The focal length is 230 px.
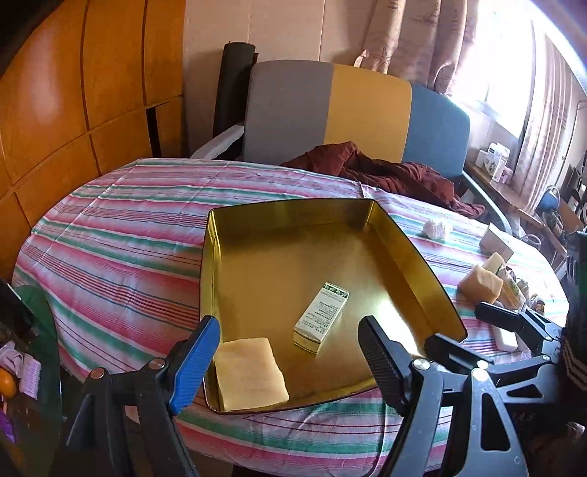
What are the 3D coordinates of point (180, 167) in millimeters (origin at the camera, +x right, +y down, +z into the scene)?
(-300, -245, 540)

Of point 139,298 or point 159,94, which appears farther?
point 159,94

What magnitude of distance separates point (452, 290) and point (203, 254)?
1.251 ft

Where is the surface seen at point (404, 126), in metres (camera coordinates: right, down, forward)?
(0.526, -0.593, 0.804)

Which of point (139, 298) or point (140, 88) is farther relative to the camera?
point (140, 88)

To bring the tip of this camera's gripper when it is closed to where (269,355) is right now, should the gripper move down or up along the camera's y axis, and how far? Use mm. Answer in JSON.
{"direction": "down", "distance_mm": 54}

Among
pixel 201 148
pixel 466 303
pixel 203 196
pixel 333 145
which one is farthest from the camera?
pixel 201 148

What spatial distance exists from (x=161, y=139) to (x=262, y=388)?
1257mm

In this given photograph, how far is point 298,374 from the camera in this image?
0.687 ft

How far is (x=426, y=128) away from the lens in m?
0.787

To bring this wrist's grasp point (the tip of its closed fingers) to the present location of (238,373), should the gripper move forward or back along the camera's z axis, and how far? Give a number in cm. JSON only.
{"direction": "forward", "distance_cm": 4.1}

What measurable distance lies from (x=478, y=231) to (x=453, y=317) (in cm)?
42.9

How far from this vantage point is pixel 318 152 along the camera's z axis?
0.625m

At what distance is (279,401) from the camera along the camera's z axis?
0.518 feet

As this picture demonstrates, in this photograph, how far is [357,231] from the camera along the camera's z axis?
1.240 ft

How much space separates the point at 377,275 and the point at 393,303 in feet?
0.171

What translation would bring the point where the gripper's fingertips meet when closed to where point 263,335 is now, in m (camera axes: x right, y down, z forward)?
(-0.027, 0.053, 0.109)

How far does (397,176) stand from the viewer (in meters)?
0.592

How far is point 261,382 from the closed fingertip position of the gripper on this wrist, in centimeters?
8.3

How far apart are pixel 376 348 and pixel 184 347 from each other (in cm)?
8.6

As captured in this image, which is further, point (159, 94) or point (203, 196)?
point (159, 94)

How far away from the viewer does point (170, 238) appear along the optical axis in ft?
1.126

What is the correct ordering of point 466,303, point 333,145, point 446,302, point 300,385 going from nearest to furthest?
point 300,385 → point 446,302 → point 466,303 → point 333,145

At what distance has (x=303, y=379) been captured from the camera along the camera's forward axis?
0.206 metres

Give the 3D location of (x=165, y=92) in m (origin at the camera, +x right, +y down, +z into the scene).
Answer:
(-0.673, -0.896, 0.850)

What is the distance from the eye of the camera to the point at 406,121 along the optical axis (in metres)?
0.789

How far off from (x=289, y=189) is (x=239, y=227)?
0.564ft
